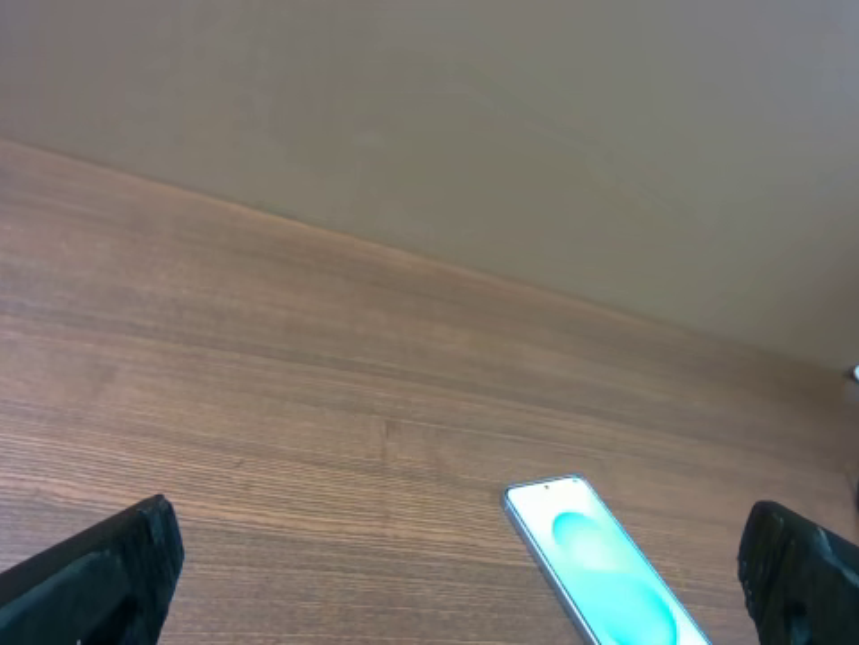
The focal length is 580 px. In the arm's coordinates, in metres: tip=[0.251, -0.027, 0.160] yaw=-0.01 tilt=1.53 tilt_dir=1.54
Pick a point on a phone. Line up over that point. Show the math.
Phone: at (625, 610)
Spot straight below the gripper: below the picture
Offset right in the picture ≈ 0.157 m
Offset up in the picture ≈ 0.136 m
Picture right, in the arm's axes = (cos(yaw), sin(yaw)) = (cos(-0.01), sin(-0.01)) = (1.000, -0.010)
Picture up, in the arm's axes = (-sin(yaw), cos(yaw)) = (0.010, 1.000)
Move = offset right × picture right + offset up × picture up = 0.157 × (1.000, -0.010) + 0.136 × (0.010, 1.000) = (0.158, 0.134) m
Goal = tip + move = (0.251, -0.027) + (0.158, 0.134) = (0.409, 0.107) m
Distance to move = √(0.158² + 0.134²) = 0.207 m
Already lined up (within 0.02 m)? 0.207 ≥ 0.02, so no
